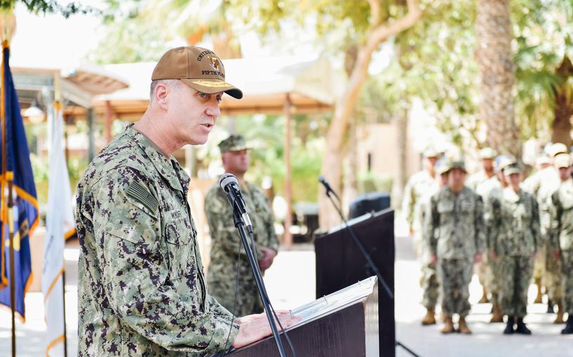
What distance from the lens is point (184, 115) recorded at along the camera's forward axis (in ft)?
8.72

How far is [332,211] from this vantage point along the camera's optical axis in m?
18.8

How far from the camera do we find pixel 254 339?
8.47 feet

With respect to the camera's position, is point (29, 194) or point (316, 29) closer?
point (29, 194)

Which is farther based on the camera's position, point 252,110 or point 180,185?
point 252,110

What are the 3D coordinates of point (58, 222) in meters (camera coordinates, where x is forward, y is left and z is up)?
(6.61, 1.90, -0.37)

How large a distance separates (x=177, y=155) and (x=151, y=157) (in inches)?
1090

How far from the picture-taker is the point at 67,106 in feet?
31.8

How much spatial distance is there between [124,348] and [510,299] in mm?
7356

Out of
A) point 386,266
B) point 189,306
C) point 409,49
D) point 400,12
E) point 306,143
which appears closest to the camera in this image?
point 189,306

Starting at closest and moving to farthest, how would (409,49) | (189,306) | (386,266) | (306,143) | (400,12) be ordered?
(189,306) → (386,266) → (400,12) → (409,49) → (306,143)

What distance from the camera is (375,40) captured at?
1827cm

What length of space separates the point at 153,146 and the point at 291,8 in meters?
15.5

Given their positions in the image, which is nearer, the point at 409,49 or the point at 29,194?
the point at 29,194

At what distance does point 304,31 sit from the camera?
28914 mm

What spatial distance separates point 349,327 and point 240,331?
0.37 meters

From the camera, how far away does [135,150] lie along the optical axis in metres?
2.58

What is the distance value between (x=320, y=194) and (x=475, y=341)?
10492 millimetres

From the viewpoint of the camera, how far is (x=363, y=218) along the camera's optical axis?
5.94 m

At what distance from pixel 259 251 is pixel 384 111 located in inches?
1559

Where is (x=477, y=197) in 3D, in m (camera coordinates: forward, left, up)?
(9.41, -2.29, -0.23)

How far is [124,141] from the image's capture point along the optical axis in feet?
8.63

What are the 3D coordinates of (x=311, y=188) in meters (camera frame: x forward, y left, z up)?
(28.13, -0.90, -0.36)
